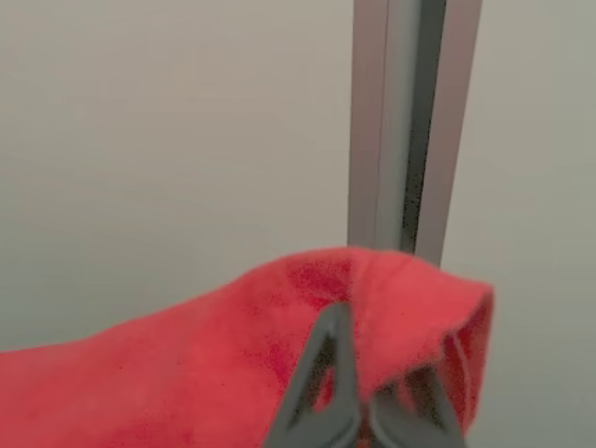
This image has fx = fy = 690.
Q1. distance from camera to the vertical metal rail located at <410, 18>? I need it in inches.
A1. 15.1

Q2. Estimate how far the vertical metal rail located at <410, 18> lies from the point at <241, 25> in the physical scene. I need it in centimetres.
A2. 9.6

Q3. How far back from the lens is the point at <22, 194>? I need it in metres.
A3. 0.514

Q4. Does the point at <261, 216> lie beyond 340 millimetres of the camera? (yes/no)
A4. Yes

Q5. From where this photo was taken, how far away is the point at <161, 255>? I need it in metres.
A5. 0.509

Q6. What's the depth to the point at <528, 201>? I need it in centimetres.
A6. 41.1

